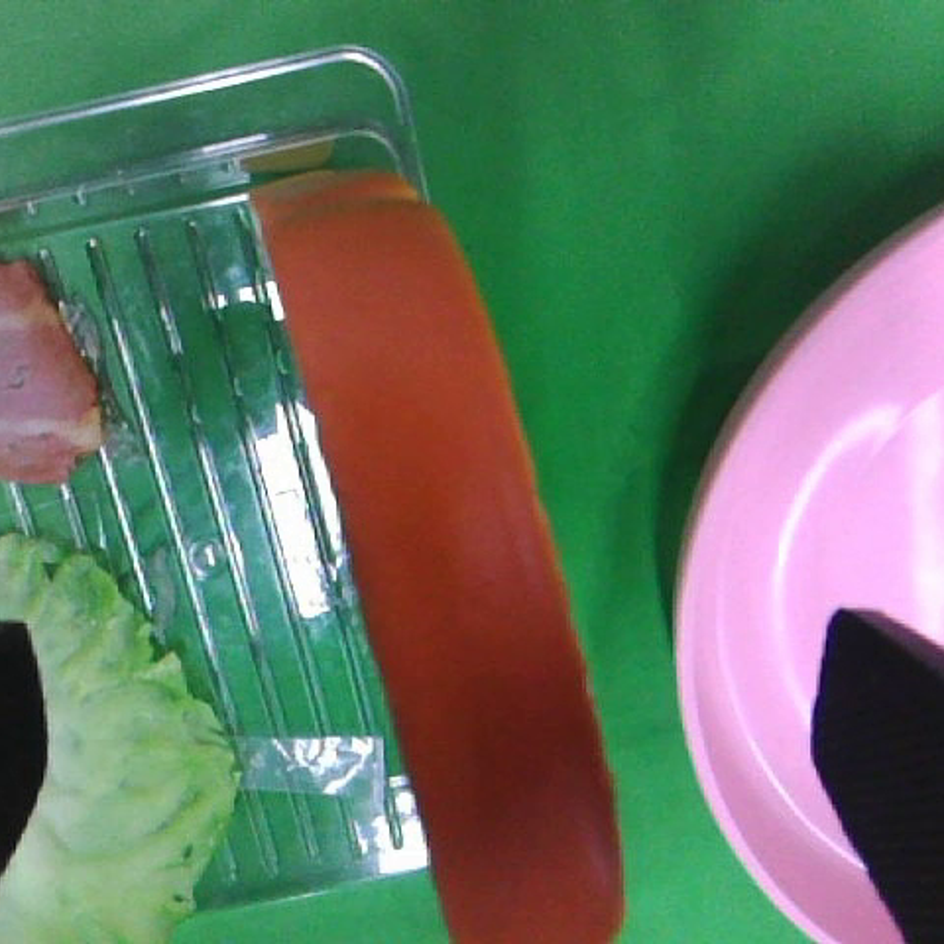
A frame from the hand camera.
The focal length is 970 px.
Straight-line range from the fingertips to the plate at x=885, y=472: 15.0 cm.
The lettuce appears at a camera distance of 23.3 cm.
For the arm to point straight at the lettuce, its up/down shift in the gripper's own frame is 9.4 cm down.
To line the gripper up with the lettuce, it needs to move 6.9 cm left.
